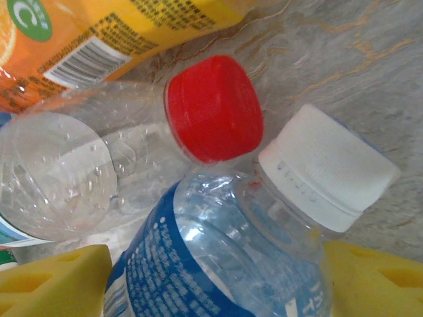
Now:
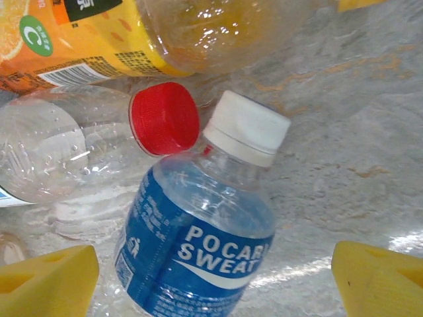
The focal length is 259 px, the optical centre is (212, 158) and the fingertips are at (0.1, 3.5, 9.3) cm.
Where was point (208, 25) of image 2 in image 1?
out of view
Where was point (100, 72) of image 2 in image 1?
[116, 47]
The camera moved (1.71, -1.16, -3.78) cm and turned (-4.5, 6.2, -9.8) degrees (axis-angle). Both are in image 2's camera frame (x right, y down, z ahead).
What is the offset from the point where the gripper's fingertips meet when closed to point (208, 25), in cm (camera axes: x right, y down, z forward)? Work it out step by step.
In image 1: out of view, so can't triangulate
Depth ≈ 9.6 cm
Right of the camera = (x − centre x) × depth ÷ focal length = (208 − 212) × 9.6 ÷ 259 = -0.1 cm
Down from the camera = (y − centre y) × depth ÷ focal length = (25 − 158) × 9.6 ÷ 259 = -4.9 cm
From the fingertips = (right, down, depth) − fingertips = (-0.1, -4.9, 9.6) − (0.1, 3.5, 9.3) = (-0.2, -8.4, 0.3) cm
Would closing now pinch that exact spot? no
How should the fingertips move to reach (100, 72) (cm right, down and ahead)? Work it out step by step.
In image 1: (116, 47)
Lens distortion: small
Corrected for the turn = (116, 47) rotated by (4.5, -6.2, 9.8) degrees = (102, -2)
Parallax in y = -2 − 72 = -74 px
Pixels from centre = -2 − 158 = -160 px
Depth = (focal length × move down − pixels from centre × move ahead) ÷ parallax = (259 × (-1.16) − (-160) × (-3.78)) ÷ (-74) = (-300.44 − 604.8) ÷ (-74) = -905.24 ÷ (-74) = 12.2 cm
Right of the camera = (x − centre x) × depth ÷ focal length = (100 − 212) × 12.2 ÷ 259 = -5.3 cm
Down from the camera = (y − centre y) × depth ÷ focal length = (72 − 158) × 12.2 ÷ 259 = -4.1 cm
From the fingertips = (right, down, depth) − fingertips = (-5.3, -4.1, 12.2) − (0.1, 3.5, 9.3) = (-5.4, -7.6, 2.9) cm
Would closing now pinch that exact spot? no
